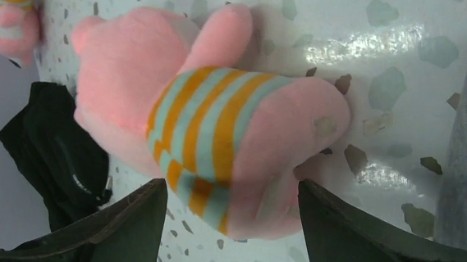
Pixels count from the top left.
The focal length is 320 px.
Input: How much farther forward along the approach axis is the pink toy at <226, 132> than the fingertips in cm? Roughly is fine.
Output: 1cm
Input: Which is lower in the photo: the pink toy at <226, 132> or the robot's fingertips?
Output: The robot's fingertips
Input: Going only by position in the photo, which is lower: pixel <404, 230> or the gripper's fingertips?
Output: Pixel <404, 230>
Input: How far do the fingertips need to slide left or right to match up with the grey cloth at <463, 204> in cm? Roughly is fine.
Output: Right by 9cm
